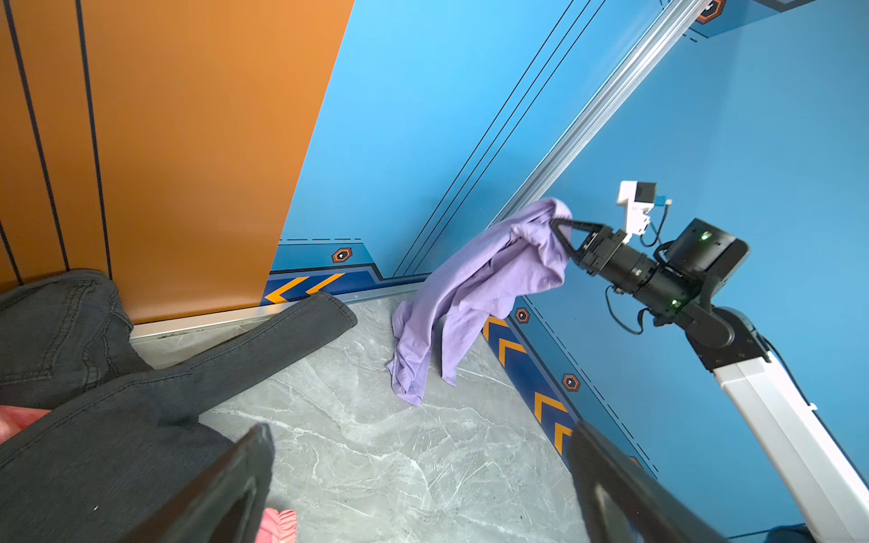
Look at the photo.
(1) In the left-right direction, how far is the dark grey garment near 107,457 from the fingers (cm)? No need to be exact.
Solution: Close to 29 cm to the left.
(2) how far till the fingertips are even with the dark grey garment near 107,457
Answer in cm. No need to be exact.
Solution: 12 cm.
